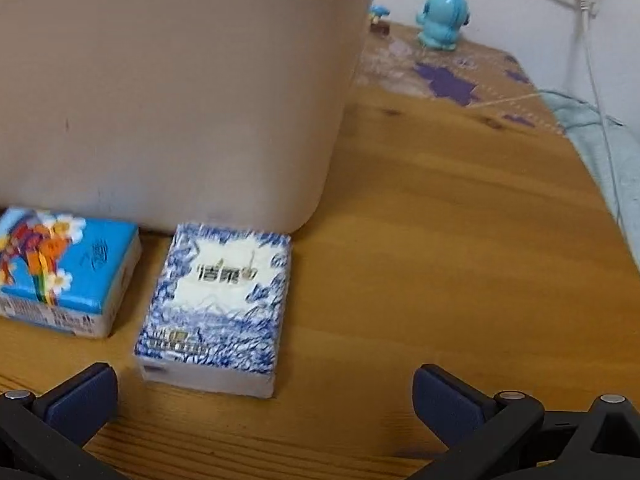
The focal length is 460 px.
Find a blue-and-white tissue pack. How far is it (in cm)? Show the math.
Position in the image: (211, 327)
Edge pixels: (152, 299), (282, 318)
Span in the image = sqrt((282 - 152)^2 + (318 - 299)^2) = 131 px
Real span: about 4.6 cm
Distance from the camera = focal length * real span / span in the image = 460 * 4.6 / 131 = 16.2 cm
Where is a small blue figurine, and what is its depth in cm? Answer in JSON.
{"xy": [442, 17], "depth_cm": 39.2}
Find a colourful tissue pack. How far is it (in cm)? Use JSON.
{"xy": [43, 268], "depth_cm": 16.1}
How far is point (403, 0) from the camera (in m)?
0.446
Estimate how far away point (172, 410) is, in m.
0.152
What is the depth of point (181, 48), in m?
0.123
